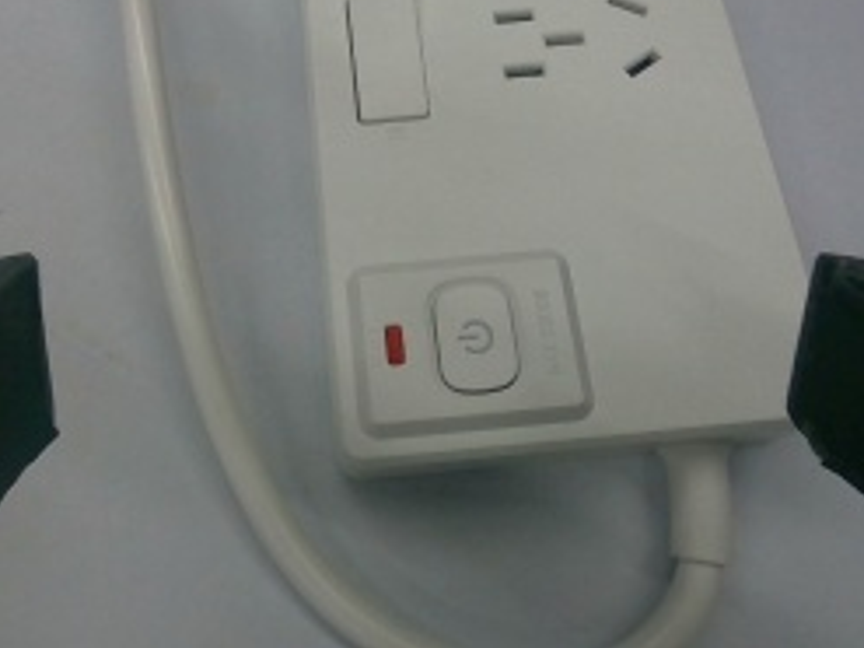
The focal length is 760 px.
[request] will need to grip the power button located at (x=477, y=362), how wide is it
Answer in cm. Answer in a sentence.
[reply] The width of the power button located at (x=477, y=362) is 1.2 centimeters.
